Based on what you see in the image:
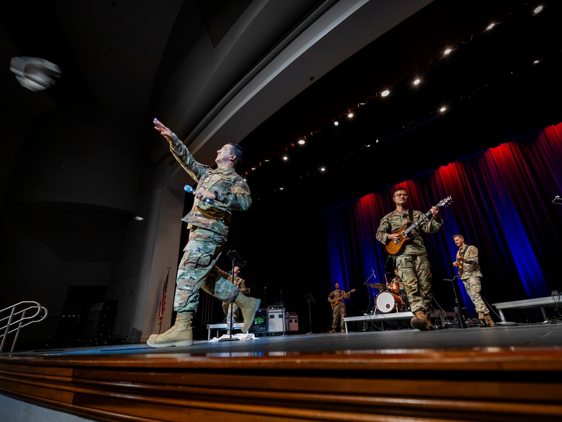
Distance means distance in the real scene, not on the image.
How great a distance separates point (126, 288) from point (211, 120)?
5902mm

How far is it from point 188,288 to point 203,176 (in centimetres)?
116

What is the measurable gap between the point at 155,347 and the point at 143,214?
7692 mm

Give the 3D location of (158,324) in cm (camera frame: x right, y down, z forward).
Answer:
(-321, 298, 753)

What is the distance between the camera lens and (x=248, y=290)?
26.5 feet

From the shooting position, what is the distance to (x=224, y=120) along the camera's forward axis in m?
6.22

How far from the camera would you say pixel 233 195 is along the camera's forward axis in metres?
2.61

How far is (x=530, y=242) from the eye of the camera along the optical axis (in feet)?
23.3

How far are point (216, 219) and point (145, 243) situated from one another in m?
6.81

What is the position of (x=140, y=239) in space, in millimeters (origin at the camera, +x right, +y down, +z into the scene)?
(-4390, 885, 8936)

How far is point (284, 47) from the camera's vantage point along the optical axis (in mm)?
5056

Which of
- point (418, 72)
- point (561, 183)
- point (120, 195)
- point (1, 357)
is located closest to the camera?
point (1, 357)

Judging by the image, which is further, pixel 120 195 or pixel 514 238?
pixel 120 195

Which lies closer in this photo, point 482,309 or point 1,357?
point 1,357

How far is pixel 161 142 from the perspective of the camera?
8847mm

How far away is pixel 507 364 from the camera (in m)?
0.33

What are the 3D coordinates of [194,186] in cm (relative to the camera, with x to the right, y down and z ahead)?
(-223, -62, 732)

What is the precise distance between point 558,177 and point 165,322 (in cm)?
1087

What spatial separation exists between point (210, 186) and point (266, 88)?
3395 mm

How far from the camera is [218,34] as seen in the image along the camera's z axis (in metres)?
5.68

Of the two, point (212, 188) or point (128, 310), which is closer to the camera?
point (212, 188)

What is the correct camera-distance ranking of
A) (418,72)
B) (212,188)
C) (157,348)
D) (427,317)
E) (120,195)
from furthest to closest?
(120,195)
(418,72)
(427,317)
(212,188)
(157,348)

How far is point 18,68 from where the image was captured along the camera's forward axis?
732 centimetres
